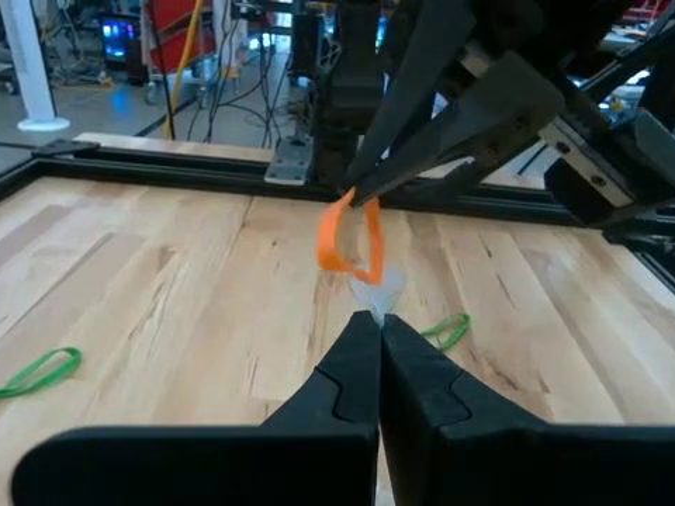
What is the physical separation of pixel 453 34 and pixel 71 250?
1.334 feet

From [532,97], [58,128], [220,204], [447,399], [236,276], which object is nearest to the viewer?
[447,399]

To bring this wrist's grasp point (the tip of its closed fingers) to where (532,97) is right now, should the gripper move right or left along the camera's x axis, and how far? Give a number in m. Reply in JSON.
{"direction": "right", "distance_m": 0.060}

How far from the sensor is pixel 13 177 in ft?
1.730

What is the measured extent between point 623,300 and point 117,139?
68.6 cm

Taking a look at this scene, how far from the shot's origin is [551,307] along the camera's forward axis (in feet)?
1.393

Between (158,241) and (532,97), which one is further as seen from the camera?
(158,241)

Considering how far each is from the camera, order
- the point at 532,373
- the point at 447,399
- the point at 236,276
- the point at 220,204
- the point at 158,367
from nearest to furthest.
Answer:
the point at 447,399 → the point at 158,367 → the point at 532,373 → the point at 236,276 → the point at 220,204

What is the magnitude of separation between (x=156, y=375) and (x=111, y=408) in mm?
35

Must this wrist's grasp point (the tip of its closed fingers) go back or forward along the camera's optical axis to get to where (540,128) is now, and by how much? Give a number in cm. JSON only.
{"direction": "forward", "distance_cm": 6.1}

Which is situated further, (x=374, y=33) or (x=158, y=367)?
(x=374, y=33)

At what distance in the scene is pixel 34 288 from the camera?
1.232 ft

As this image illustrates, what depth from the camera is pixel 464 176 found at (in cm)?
56.6

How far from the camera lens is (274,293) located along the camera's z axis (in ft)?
1.320

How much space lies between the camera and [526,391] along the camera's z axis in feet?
1.074

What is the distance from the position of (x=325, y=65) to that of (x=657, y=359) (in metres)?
0.418

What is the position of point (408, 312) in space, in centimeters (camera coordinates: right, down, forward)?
(6.2, 5.2, 39.6)

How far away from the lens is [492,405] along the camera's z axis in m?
0.062

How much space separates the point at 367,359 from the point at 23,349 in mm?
333

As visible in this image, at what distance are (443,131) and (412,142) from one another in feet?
0.040

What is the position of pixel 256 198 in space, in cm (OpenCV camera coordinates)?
(-10.0, -6.7, 56.6)

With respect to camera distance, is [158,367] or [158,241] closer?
[158,367]

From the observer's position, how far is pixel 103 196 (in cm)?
53.7

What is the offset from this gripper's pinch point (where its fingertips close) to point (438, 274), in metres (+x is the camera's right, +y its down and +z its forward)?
(0.091, 0.002, 0.345)

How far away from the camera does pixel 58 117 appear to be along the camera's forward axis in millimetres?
3065

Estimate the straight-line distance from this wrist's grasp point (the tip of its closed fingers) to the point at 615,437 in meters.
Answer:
0.076

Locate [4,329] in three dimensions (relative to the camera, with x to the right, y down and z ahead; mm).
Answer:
(-246, 57, 331)
